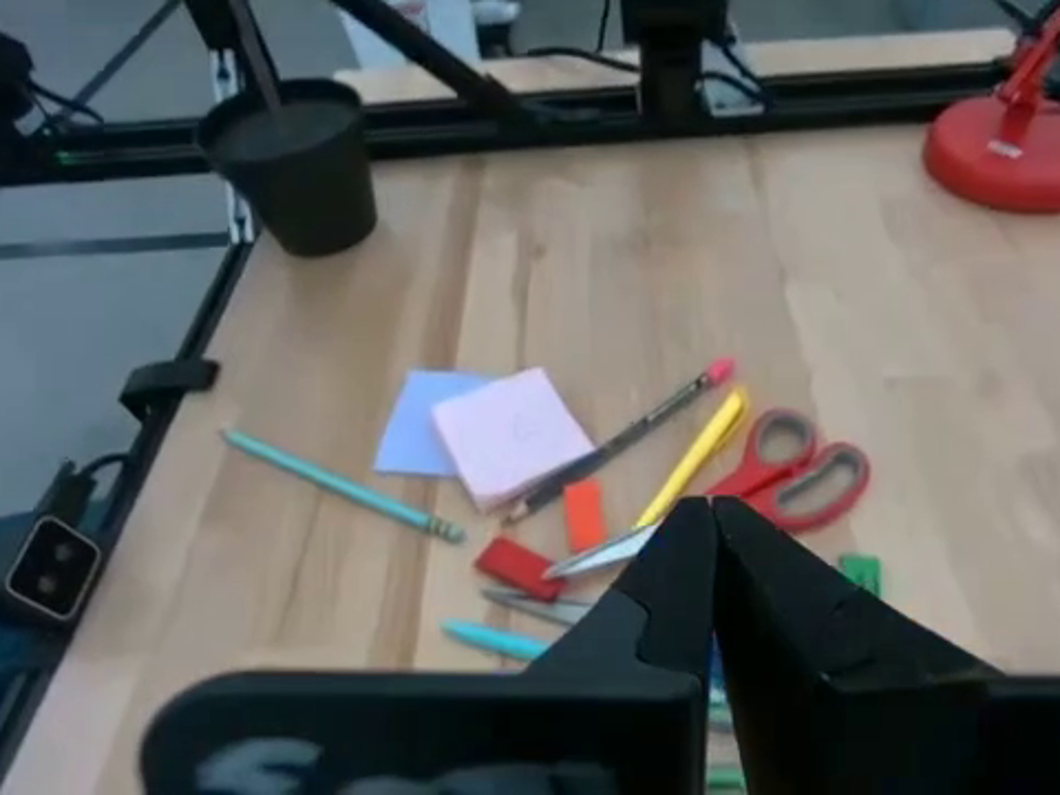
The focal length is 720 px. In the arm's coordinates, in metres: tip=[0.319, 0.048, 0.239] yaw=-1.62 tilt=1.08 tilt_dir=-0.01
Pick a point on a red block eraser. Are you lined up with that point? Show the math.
Red block eraser: pixel (509, 562)
Spot straight below the gripper: below the image
Error right in the image ≈ -0.097 m
Error up in the image ≈ 0.128 m
Image right, in the arm's axes = (cos(yaw), sin(yaw)) = (cos(-1.62), sin(-1.62)) = (-0.049, -0.999)
Image up, in the arm's axes = (-sin(yaw), cos(yaw)) = (0.999, -0.049)
Move = error right * image right + error up * image up = -0.097 * (-0.049, -0.999) + 0.128 * (0.999, -0.049) = (0.133, 0.091) m
Target = tip + move = (0.319, 0.048) + (0.133, 0.091) = (0.452, 0.139) m
Distance to move = sqrt(0.133^2 + 0.091^2) = 0.161 m
Lined up (within 0.02 m)? 0.161 >= 0.02, so no
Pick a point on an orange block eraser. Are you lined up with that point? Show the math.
Orange block eraser: pixel (581, 493)
Spot straight below the gripper: below the image
Error right in the image ≈ -0.062 m
Error up in the image ≈ 0.172 m
Image right, in the arm's axes = (cos(yaw), sin(yaw)) = (cos(-1.62), sin(-1.62)) = (-0.049, -0.999)
Image up, in the arm's axes = (-sin(yaw), cos(yaw)) = (0.999, -0.049)
Move = error right * image right + error up * image up = -0.062 * (-0.049, -0.999) + 0.172 * (0.999, -0.049) = (0.175, 0.054) m
Target = tip + move = (0.319, 0.048) + (0.175, 0.054) = (0.494, 0.102) m
Distance to move = sqrt(0.175^2 + 0.054^2) = 0.183 m
Lined up (within 0.02 m)? 0.183 >= 0.02, so no
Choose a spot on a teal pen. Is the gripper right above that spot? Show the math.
Teal pen: pixel (400, 511)
Spot straight below the gripper: below the image
Error right in the image ≈ -0.164 m
Error up in the image ≈ 0.162 m
Image right, in the arm's axes = (cos(yaw), sin(yaw)) = (cos(-1.62), sin(-1.62)) = (-0.049, -0.999)
Image up, in the arm's axes = (-sin(yaw), cos(yaw)) = (0.999, -0.049)
Move = error right * image right + error up * image up = -0.164 * (-0.049, -0.999) + 0.162 * (0.999, -0.049) = (0.170, 0.156) m
Target = tip + move = (0.319, 0.048) + (0.170, 0.156) = (0.489, 0.204) m
Distance to move = sqrt(0.170^2 + 0.156^2) = 0.231 m
Lined up (within 0.02 m)? 0.231 >= 0.02, so no
